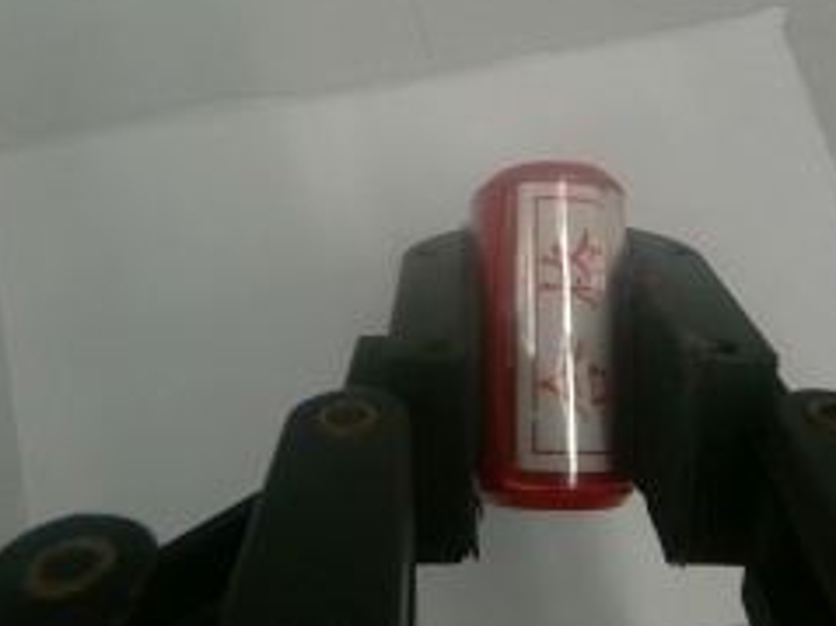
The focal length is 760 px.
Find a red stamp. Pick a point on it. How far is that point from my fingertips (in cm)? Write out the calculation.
Where the fingertips would meet: pixel (538, 298), depth ≈ 11.2 cm
Red stamp: pixel (547, 330), depth ≈ 9.1 cm
Forward = object depth - fingertip depth = 9.1 - 11.2 = -2.1 cm
Right of the fingertips ≈ -0.1 cm
Down from the fingertips ≈ 0.3 cm
Distance = sqrt(forward^2 + right^2 + down^2) = sqrt((-2.1)^2 + (-0.1)^2 + 0.3^2) = 2.1 cm
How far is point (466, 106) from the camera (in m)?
0.144
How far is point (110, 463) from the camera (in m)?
0.128
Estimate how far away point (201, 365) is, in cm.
13.1
